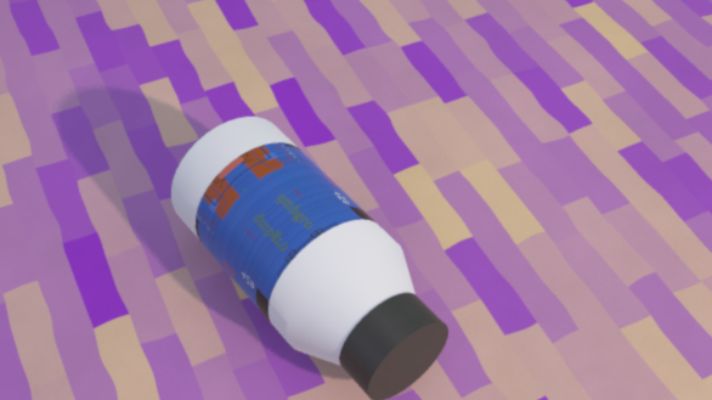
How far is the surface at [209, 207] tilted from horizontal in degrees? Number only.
54

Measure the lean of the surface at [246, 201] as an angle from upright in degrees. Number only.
62

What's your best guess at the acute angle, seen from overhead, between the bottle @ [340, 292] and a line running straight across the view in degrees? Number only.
52

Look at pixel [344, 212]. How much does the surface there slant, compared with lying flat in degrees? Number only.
27

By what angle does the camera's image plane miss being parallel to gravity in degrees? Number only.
49

